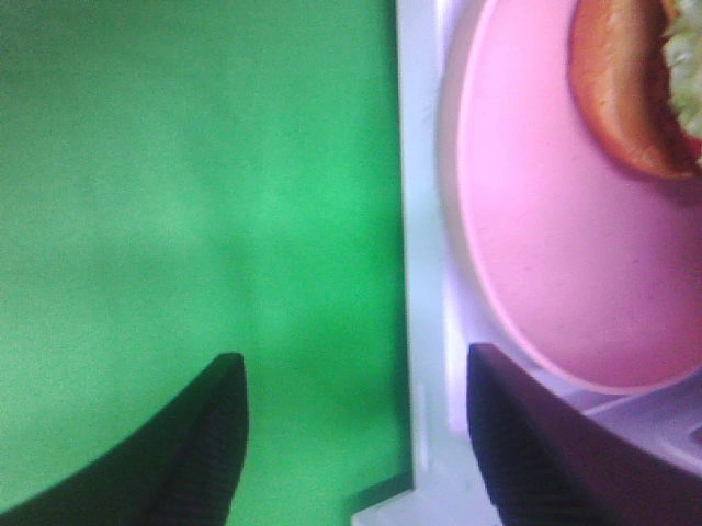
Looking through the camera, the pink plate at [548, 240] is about 229 mm away.
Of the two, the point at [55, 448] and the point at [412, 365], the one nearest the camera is the point at [55, 448].
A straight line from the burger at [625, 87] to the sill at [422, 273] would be 105 mm long.
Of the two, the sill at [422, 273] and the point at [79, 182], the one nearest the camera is the point at [79, 182].
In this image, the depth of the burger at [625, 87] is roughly 211 mm.
